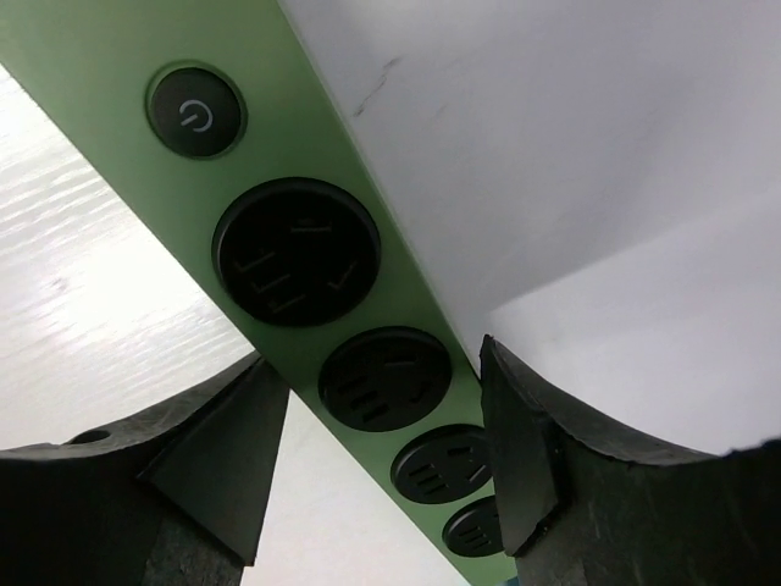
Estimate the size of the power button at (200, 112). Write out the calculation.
Physical span: about 1.6 cm
Endpoints: (149, 112), (242, 112)
Span in pixels = 242 - 149 = 93 px
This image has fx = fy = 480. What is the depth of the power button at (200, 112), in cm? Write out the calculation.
Distance = focal length * physical span / span in pixels = 480 * 1.6 / 93 = 8.3 cm
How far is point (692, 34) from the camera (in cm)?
12.3
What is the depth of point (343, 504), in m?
0.09
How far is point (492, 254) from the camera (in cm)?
15.0
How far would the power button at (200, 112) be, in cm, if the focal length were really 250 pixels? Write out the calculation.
Distance = focal length * physical span / span in pixels = 250 * 1.6 / 93 = 4.3 cm
